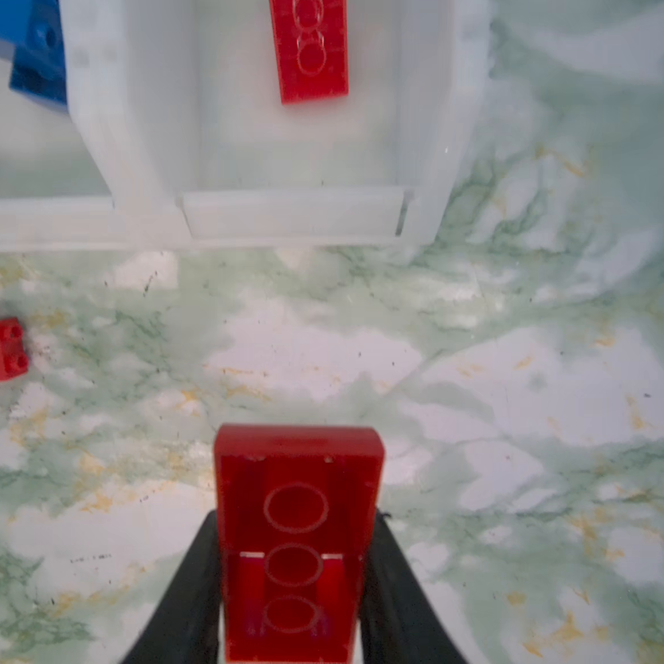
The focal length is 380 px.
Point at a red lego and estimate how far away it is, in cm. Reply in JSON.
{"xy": [298, 479], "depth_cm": 7.4}
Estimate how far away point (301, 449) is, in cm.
7.2
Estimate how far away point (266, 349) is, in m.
0.208
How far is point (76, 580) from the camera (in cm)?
23.6
